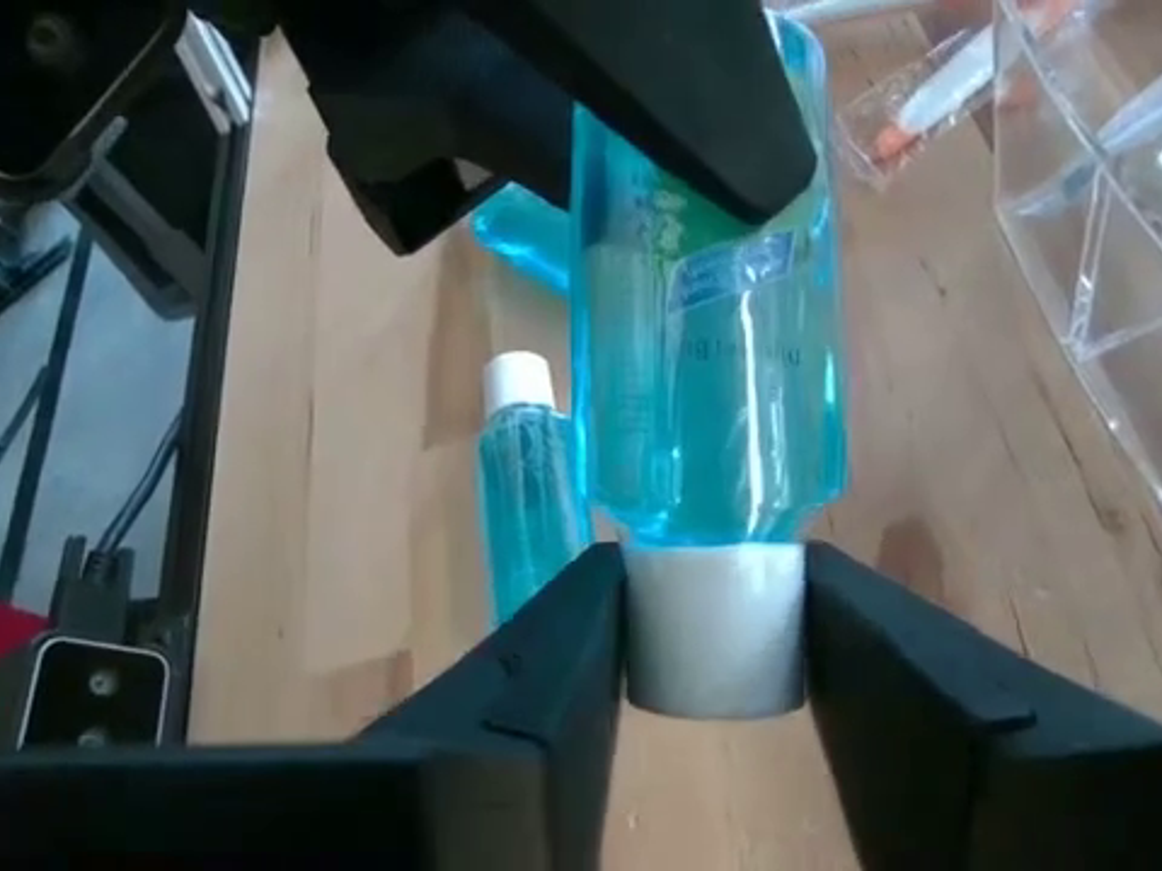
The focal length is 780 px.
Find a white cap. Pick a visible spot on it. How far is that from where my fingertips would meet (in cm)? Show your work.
Where the fingertips would meet: at (720, 567), depth ≈ 10.9 cm
White cap: at (717, 596), depth ≈ 8.5 cm
Ahead = object depth − fingertip depth = 8.5 − 10.9 = -2.4 cm
Right of the fingertips ≈ -0.3 cm
Down from the fingertips ≈ -0.1 cm
Straight-line distance = √(ahead² + right² + down²) = √((-2.4)² + (-0.3)² + (-0.1)²) = 2.4 cm
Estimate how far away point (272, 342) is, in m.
0.33
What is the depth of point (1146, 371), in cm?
20.0
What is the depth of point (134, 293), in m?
1.87
